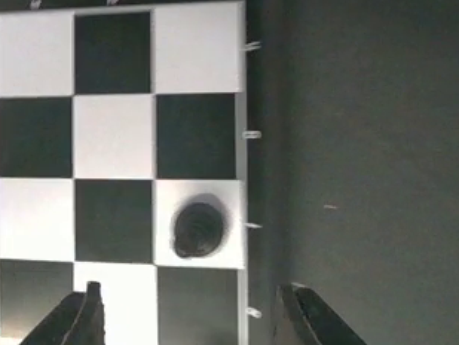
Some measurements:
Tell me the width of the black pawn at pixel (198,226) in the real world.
18 mm
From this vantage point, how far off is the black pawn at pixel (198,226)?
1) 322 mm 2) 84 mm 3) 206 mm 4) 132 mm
3)
